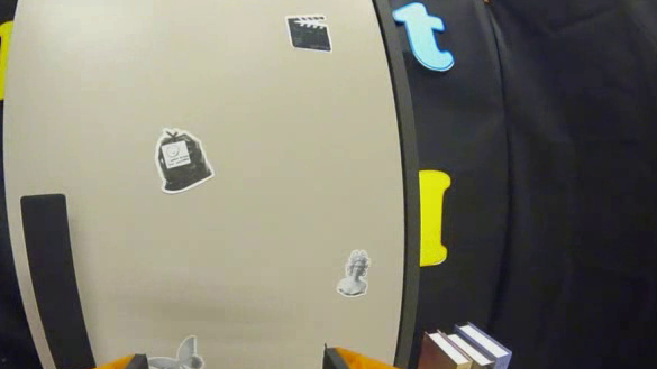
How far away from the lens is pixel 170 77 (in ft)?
0.859

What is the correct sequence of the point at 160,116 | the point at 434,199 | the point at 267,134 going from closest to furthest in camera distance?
the point at 160,116 < the point at 267,134 < the point at 434,199

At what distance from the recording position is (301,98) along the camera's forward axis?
0.317m

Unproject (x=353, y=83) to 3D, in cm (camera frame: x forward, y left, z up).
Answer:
(34.0, -2.8, 11.1)

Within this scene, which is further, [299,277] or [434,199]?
[434,199]

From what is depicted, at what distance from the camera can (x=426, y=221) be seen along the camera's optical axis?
985 millimetres

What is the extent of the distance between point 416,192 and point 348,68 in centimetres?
15.2

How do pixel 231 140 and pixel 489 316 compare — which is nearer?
pixel 231 140

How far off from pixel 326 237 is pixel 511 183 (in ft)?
3.057

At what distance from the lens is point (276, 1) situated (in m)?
0.309

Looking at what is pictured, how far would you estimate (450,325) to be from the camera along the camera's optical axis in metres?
1.011

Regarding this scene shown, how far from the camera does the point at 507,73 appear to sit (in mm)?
1037

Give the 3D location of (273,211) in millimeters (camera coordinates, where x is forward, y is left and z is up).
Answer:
(306, 47, -26)

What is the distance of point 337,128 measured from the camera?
332 millimetres

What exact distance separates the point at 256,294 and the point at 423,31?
39.90 inches

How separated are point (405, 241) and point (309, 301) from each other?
4.69 inches

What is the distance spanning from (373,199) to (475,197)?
31.11 inches

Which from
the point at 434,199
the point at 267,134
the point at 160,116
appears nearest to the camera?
the point at 160,116

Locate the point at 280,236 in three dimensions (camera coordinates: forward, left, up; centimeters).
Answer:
(30.9, 4.1, -5.1)

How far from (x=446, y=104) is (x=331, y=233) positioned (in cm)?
82.7

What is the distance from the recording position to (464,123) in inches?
40.18

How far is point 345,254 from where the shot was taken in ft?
1.107

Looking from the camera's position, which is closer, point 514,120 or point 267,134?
point 267,134
